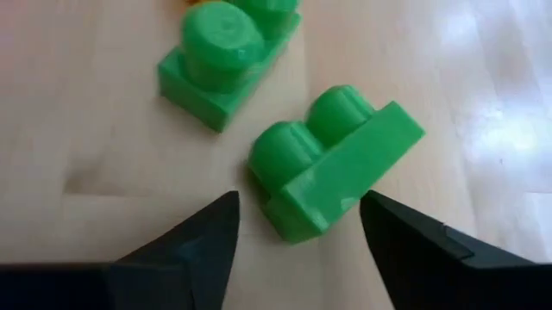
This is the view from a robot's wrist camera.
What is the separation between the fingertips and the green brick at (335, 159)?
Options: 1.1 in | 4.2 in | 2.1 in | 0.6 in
1.1 in
